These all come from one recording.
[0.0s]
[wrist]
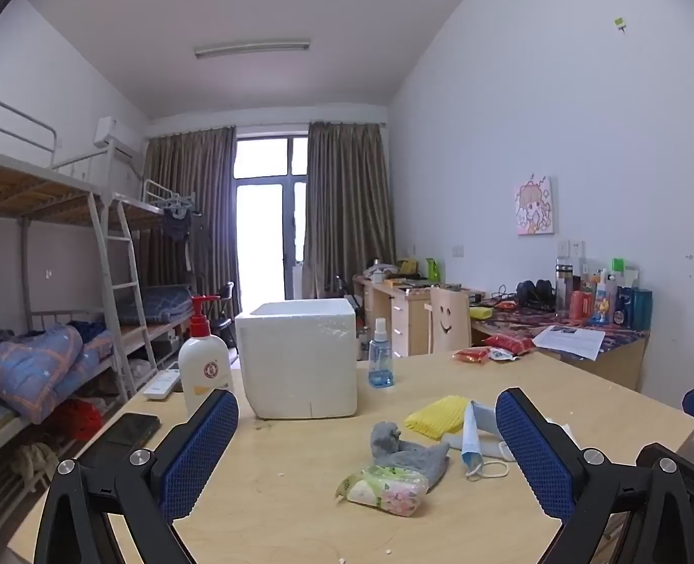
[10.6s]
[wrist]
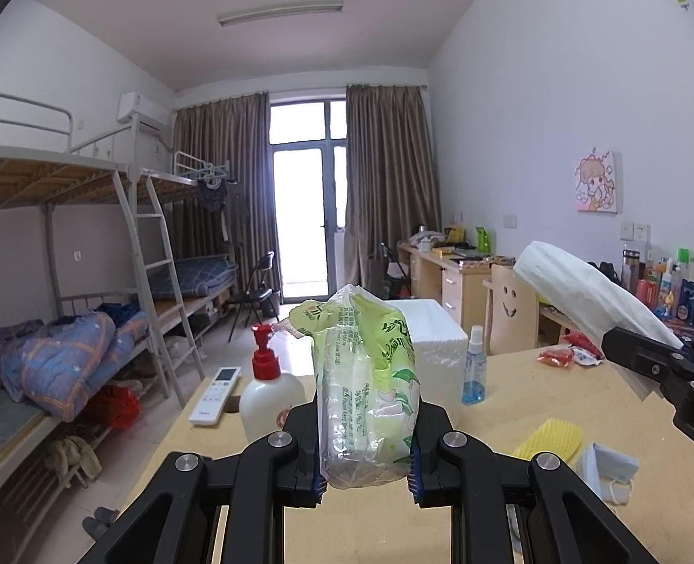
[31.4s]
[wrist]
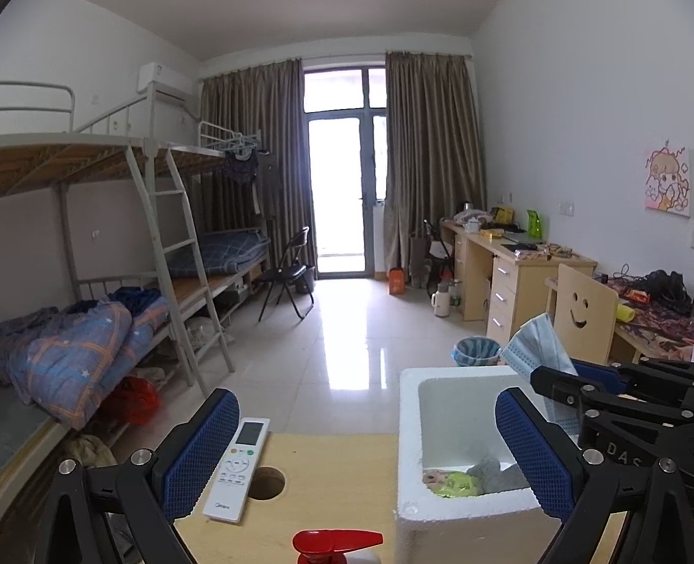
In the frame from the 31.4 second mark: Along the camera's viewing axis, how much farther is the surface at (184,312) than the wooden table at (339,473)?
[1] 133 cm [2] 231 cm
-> [1] 133 cm
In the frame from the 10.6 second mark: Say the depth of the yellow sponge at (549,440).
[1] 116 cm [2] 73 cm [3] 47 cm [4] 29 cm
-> [4] 29 cm
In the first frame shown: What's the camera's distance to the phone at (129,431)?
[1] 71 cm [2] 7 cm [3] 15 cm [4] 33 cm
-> [4] 33 cm
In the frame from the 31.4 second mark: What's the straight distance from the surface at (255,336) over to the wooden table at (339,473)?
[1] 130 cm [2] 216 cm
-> [2] 216 cm
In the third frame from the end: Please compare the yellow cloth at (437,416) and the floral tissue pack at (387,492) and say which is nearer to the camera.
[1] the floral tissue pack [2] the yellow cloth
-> [1] the floral tissue pack
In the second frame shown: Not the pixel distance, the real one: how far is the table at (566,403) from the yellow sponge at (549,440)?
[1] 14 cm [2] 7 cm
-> [1] 14 cm
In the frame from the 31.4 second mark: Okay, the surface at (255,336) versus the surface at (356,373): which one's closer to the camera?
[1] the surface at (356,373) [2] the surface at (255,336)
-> [1] the surface at (356,373)
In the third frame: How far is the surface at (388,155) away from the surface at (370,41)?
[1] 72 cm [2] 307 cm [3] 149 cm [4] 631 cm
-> [3] 149 cm
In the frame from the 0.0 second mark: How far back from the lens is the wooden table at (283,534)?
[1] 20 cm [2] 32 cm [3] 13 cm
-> [1] 20 cm
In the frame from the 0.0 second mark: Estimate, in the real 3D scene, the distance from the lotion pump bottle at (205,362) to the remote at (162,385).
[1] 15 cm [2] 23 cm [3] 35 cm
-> [2] 23 cm
